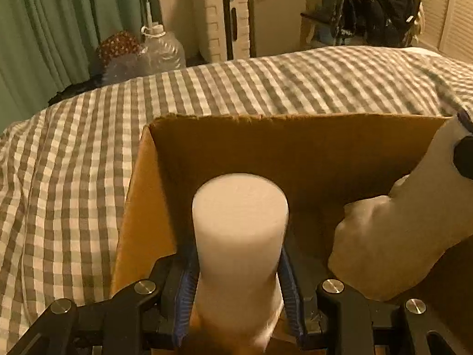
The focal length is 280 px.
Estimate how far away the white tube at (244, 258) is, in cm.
9.8
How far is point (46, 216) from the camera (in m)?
0.21
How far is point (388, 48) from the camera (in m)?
0.41
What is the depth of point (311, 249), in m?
0.21
